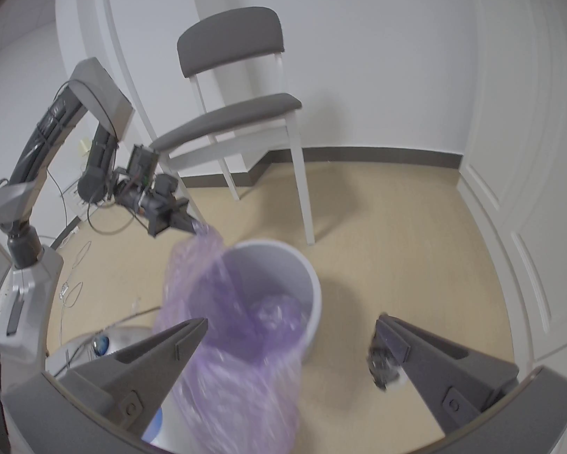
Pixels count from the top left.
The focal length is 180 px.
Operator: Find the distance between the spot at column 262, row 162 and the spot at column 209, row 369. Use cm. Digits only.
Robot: 104.9
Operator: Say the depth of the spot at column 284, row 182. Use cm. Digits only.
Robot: 95.4
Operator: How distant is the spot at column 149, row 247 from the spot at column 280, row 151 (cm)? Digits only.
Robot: 93.4
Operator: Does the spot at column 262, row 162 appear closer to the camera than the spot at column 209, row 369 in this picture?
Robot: No
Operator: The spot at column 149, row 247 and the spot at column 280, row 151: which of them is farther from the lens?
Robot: spot at column 280, row 151
